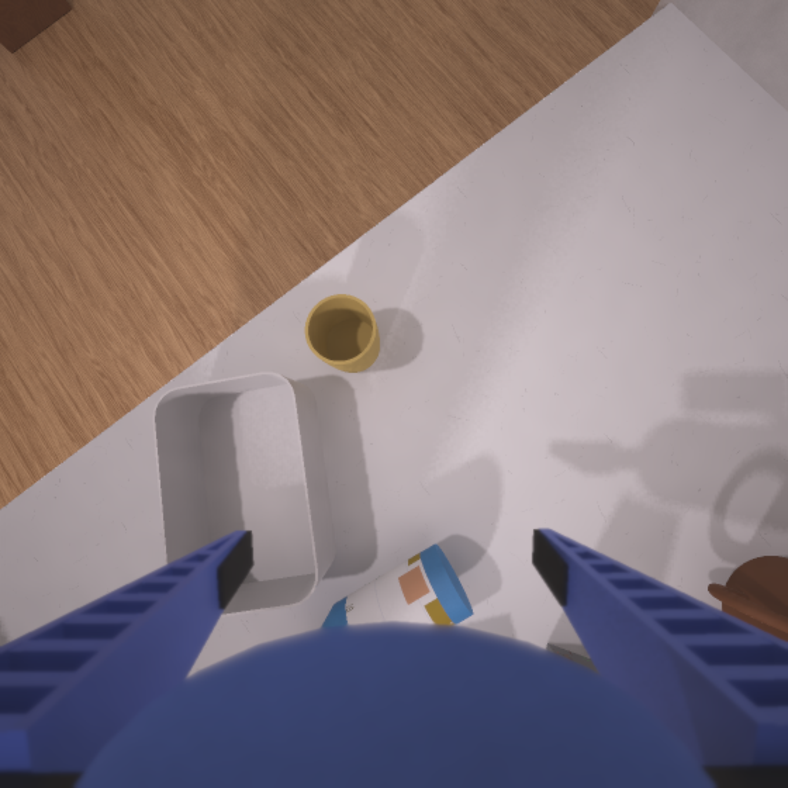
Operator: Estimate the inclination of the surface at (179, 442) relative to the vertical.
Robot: 0 degrees
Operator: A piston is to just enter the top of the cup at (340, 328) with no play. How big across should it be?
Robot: 5.4 centimetres
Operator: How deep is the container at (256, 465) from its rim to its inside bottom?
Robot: 5.9 centimetres
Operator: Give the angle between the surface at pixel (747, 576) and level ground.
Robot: 90 degrees
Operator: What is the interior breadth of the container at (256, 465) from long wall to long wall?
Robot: 11.7 centimetres
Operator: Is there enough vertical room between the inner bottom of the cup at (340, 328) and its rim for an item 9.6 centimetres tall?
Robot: no
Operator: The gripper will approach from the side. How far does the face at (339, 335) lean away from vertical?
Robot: 89 degrees
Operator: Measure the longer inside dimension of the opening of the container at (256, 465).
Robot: 18.0 centimetres
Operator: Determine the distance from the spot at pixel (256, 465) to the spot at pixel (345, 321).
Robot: 16.3 centimetres
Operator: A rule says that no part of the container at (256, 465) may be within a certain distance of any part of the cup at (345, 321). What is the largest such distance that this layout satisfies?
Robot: 3.0 centimetres
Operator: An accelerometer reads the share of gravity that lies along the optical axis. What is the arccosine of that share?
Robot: 7 degrees
